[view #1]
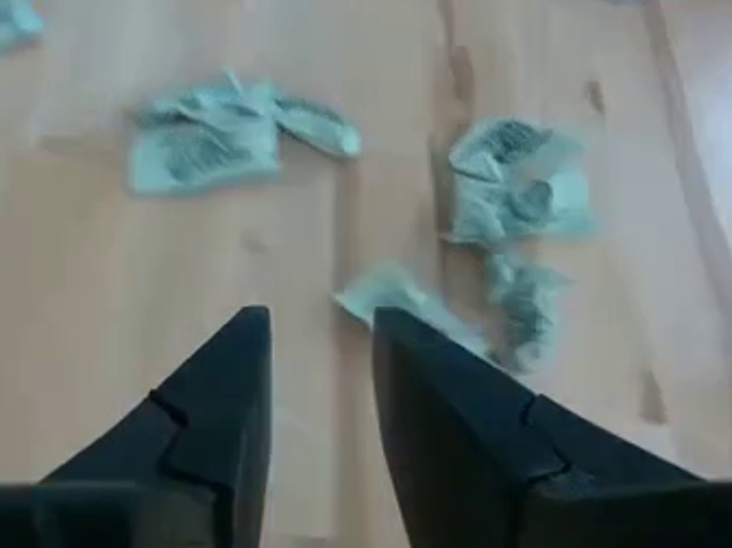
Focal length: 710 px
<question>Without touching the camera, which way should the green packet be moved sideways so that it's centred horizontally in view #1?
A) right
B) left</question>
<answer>A</answer>
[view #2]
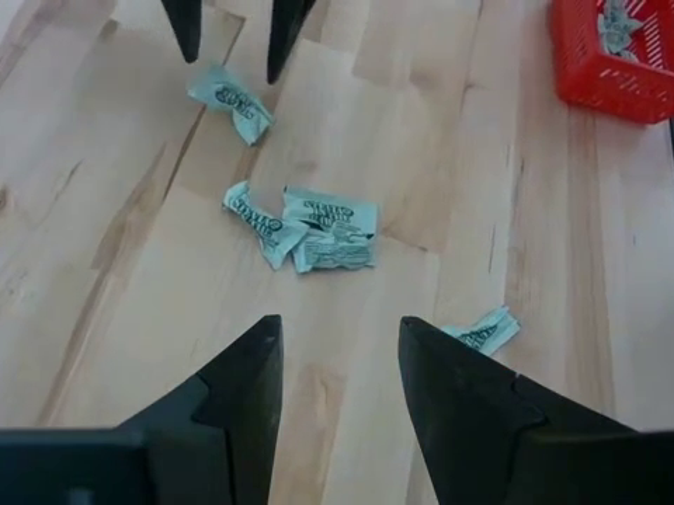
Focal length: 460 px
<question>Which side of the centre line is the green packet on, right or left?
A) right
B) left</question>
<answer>B</answer>
